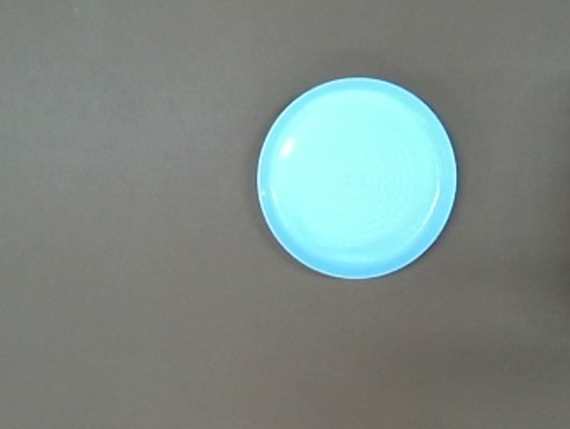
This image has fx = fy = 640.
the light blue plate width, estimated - 19 centimeters
